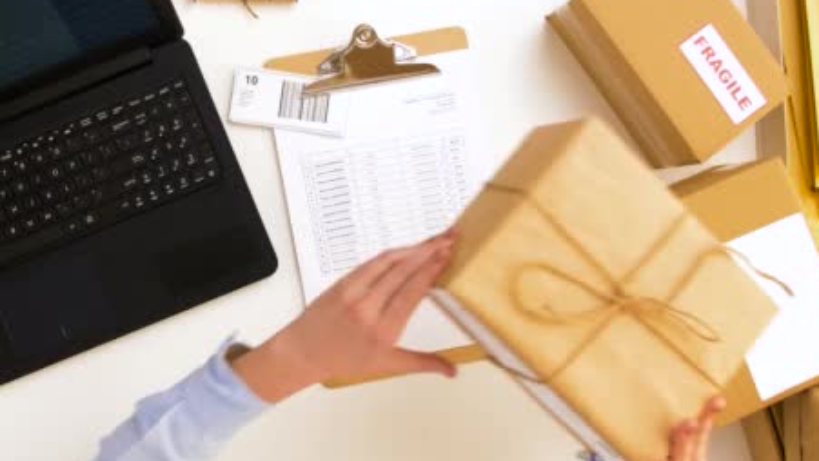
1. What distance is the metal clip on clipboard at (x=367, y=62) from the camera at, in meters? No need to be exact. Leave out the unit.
1.13
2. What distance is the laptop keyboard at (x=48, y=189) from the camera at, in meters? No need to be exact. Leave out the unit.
1.10
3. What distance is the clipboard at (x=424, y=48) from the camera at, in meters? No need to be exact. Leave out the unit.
1.13
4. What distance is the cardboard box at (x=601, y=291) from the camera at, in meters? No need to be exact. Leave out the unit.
0.80
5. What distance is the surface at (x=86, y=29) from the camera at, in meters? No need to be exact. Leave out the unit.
1.05
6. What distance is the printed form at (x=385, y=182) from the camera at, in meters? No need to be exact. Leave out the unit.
1.12
